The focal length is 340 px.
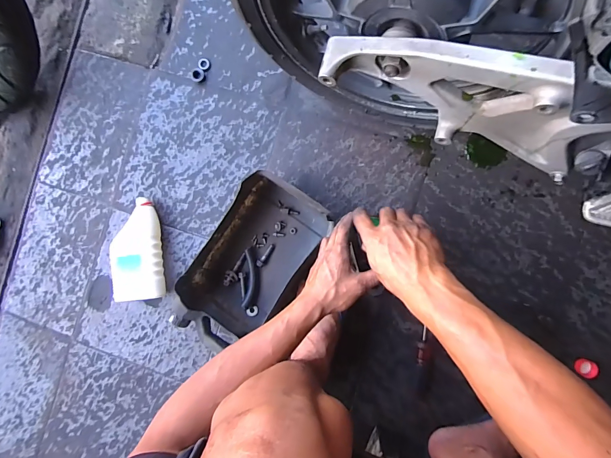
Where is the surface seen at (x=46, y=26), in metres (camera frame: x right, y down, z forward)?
(-0.558, -0.436, 0.728)

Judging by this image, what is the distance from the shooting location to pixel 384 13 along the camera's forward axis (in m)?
0.385

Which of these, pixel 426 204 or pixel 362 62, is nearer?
pixel 362 62

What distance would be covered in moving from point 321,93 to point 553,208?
0.465 metres

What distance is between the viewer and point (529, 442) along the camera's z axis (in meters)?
0.264

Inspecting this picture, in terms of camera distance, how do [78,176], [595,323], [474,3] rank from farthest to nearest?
1. [78,176]
2. [595,323]
3. [474,3]

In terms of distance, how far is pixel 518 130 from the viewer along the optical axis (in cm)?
43.1

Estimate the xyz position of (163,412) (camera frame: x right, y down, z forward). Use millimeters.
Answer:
(-159, 206, 380)

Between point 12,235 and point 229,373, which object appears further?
point 12,235

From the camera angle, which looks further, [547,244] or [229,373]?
[547,244]

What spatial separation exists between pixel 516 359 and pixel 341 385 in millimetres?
420

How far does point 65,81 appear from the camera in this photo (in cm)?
71.0

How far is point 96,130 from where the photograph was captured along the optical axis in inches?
27.69

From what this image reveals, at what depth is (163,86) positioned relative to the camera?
0.685 meters

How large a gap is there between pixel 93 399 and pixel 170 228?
0.392 metres

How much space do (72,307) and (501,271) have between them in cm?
86.2

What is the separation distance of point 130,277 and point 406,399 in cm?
56.9

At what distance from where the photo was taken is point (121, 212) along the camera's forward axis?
2.291ft

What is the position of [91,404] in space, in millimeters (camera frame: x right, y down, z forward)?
(-445, 364, 704)

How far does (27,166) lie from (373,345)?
2.752 feet

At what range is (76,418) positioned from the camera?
707 millimetres

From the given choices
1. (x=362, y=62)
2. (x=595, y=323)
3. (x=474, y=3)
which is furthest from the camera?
(x=595, y=323)

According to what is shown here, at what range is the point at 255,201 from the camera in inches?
25.97
